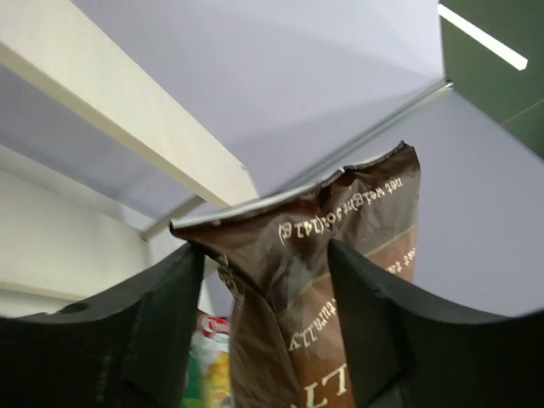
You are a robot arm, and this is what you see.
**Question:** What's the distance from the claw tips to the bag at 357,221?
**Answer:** 44 mm away.

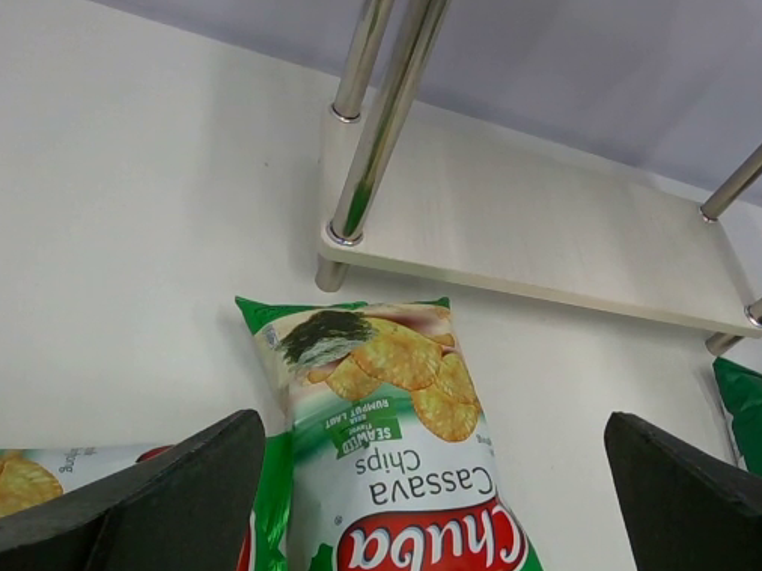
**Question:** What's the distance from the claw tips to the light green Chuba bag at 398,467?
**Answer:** 221 mm away.

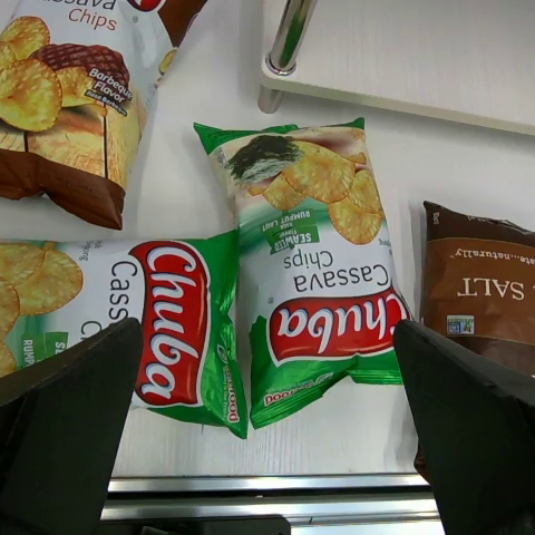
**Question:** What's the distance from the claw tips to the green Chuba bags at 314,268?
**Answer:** 208 mm away.

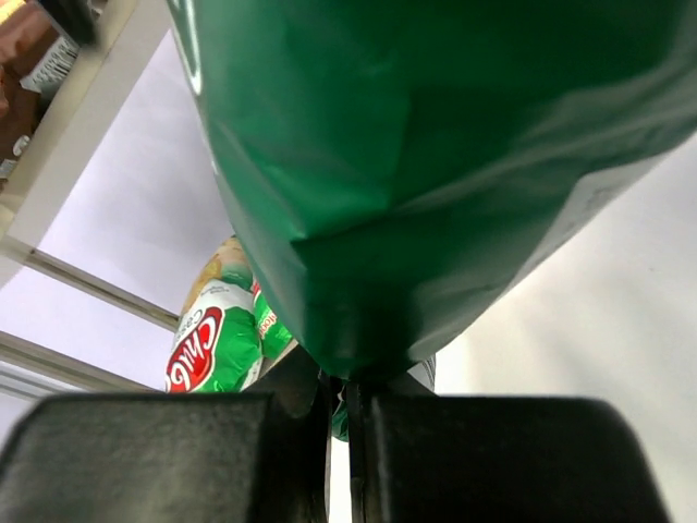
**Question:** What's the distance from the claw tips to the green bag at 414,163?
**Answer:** 107 mm away.

